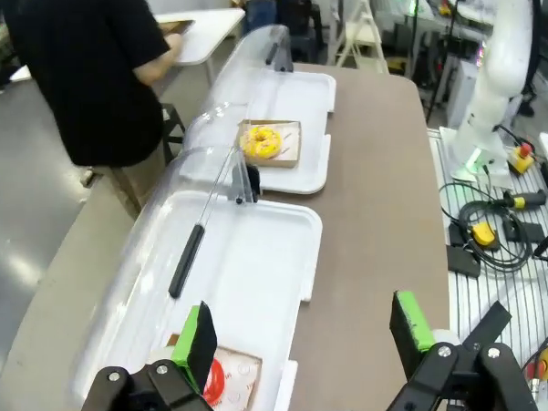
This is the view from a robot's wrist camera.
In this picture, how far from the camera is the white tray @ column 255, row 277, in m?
0.541
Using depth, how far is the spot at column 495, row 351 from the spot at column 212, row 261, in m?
0.514
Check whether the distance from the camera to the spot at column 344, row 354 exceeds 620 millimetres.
no
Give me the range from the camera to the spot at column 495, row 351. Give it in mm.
80
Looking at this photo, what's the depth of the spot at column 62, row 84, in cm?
61.7
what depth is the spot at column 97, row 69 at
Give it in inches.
24.0
